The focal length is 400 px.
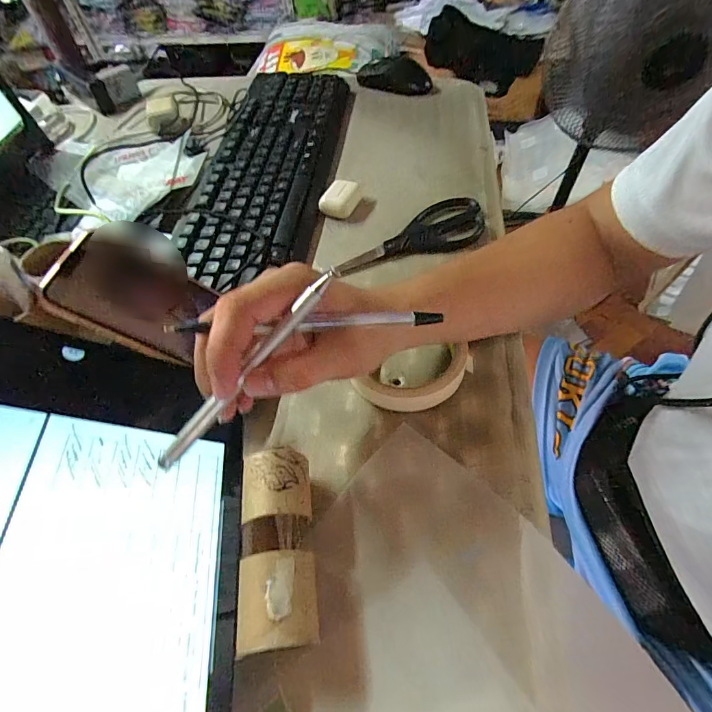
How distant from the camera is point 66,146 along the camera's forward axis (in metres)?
0.552

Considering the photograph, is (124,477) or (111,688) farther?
(124,477)

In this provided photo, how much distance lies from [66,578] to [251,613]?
3.30 inches

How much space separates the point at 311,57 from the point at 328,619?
41.07 inches

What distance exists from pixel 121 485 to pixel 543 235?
32.8 centimetres

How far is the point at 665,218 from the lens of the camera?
270mm

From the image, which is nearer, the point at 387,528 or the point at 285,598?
the point at 285,598

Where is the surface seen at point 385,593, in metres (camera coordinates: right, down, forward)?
(0.017, 0.139, 0.235)

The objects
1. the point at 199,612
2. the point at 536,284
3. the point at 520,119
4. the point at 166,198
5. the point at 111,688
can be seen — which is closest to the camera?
the point at 111,688

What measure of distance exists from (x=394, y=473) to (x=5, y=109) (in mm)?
644

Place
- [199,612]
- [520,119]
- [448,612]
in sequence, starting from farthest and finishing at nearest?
1. [520,119]
2. [448,612]
3. [199,612]

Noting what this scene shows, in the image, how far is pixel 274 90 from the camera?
556 mm

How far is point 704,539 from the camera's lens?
274 millimetres

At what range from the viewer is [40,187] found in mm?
486

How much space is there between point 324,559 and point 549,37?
2562 millimetres

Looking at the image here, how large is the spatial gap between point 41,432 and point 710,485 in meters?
0.403

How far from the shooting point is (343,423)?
0.988 ft

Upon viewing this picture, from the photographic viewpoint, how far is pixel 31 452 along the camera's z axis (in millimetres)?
191

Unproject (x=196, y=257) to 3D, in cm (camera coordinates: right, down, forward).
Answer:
(-15.4, -9.6, 38.7)

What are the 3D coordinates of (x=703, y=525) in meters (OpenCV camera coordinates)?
(0.238, 0.116, 0.275)

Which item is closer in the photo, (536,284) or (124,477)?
(124,477)

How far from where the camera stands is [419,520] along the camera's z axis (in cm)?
25.6

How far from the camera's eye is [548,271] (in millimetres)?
294
